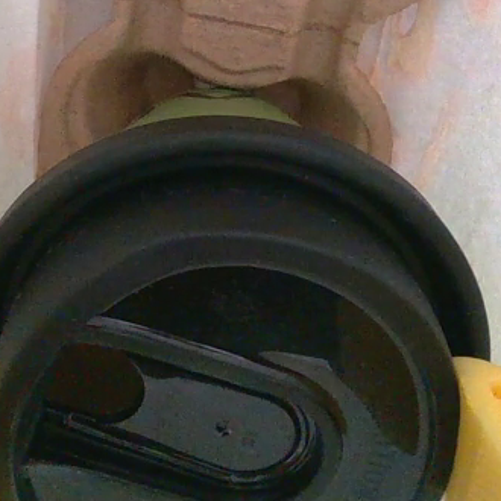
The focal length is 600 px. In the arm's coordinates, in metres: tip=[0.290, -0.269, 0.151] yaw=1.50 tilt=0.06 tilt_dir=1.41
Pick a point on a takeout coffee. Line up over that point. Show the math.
Takeout coffee: at (223, 266)
Where the gripper would land: (223, 395)
Error right in the image ≈ 0.001 m
Error up in the image ≈ 0.029 m
Image right, in the arm's axes = (cos(yaw), sin(yaw)) = (cos(1.50), sin(1.50)) = (0.071, 0.997)
Image up, in the arm's axes = (-sin(yaw), cos(yaw)) = (-0.997, 0.071)
Move = error right × image right + error up × image up = 0.001 × (0.071, 0.997) + 0.029 × (-0.997, 0.071) = (-0.029, 0.003) m
New position = tip + move = (0.290, -0.269) + (-0.029, 0.003) = (0.261, -0.266) m
Distance to move = √((-0.029)² + 0.003²) = 0.029 m
Lined up to begin with (within 0.02 m)? 0.029 ≥ 0.02, so no
